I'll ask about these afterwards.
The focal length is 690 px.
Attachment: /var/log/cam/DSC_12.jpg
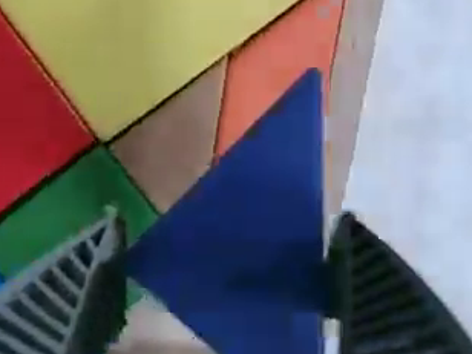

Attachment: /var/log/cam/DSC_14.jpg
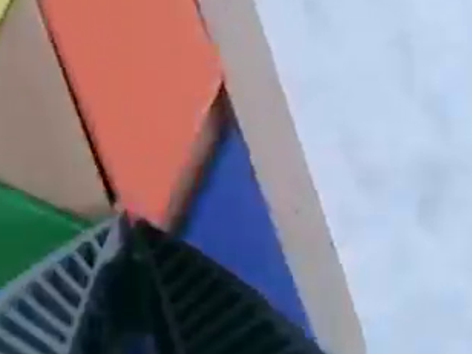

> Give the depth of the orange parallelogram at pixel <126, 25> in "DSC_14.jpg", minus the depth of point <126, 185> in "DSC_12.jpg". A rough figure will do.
-4 centimeters.
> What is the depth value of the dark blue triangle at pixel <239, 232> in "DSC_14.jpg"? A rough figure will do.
~13 centimeters.
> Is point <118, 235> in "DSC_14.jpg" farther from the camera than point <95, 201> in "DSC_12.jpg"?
No.
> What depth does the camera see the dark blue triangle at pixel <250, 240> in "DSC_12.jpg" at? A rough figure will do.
~12 centimeters.
